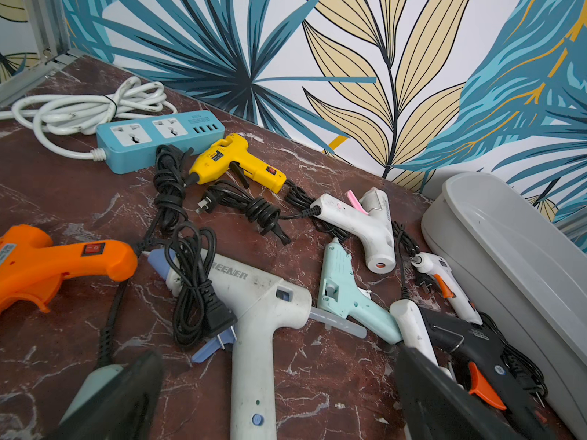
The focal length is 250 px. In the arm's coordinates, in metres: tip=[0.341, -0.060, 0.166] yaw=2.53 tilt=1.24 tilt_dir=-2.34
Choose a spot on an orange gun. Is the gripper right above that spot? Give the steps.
Orange gun: at (26, 269)
Spot straight below the gripper: (199, 409)
Error right in the picture ≈ -0.146 m
Error up in the picture ≈ 0.069 m
Picture right, in the arm's axes = (cos(yaw), sin(yaw)) = (cos(2.53), sin(2.53)) = (-0.819, 0.574)
Picture up, in the arm's axes = (-sin(yaw), cos(yaw)) = (-0.574, -0.819)
Move = error right * picture right + error up * picture up = -0.146 * (-0.819, 0.574) + 0.069 * (-0.574, -0.819) = (0.080, -0.140) m
New position = tip + move = (0.341, -0.060) + (0.080, -0.140) = (0.421, -0.200) m
Distance to move = sqrt(0.080^2 + (-0.140)^2) = 0.161 m
Lined up (within 0.02 m)? 0.161 >= 0.02, so no
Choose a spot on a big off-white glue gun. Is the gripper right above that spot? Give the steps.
Big off-white glue gun: at (268, 303)
Spot straight below the gripper: (199, 409)
Error right in the picture ≈ 0.042 m
Error up in the picture ≈ 0.075 m
Picture right, in the arm's axes = (cos(yaw), sin(yaw)) = (cos(2.53), sin(2.53)) = (-0.819, 0.574)
Picture up, in the arm's axes = (-sin(yaw), cos(yaw)) = (-0.574, -0.819)
Move = error right * picture right + error up * picture up = 0.042 * (-0.819, 0.574) + 0.075 * (-0.574, -0.819) = (-0.077, -0.037) m
New position = tip + move = (0.341, -0.060) + (-0.077, -0.037) = (0.264, -0.097) m
Distance to move = sqrt((-0.077)^2 + (-0.037)^2) = 0.085 m
Lined up (within 0.02 m)? 0.085 >= 0.02, so no
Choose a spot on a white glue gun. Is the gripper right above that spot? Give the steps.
White glue gun: at (427, 263)
Spot straight below the gripper: (199, 409)
Error right in the picture ≈ 0.297 m
Error up in the picture ≈ 0.178 m
Picture right, in the arm's axes = (cos(yaw), sin(yaw)) = (cos(2.53), sin(2.53)) = (-0.819, 0.574)
Picture up, in the arm's axes = (-sin(yaw), cos(yaw)) = (-0.574, -0.819)
Move = error right * picture right + error up * picture up = 0.297 * (-0.819, 0.574) + 0.178 * (-0.574, -0.819) = (-0.345, 0.025) m
New position = tip + move = (0.341, -0.060) + (-0.345, 0.025) = (-0.004, -0.035) m
Distance to move = sqrt((-0.345)^2 + 0.025^2) = 0.346 m
Lined up (within 0.02 m)? 0.346 >= 0.02, so no
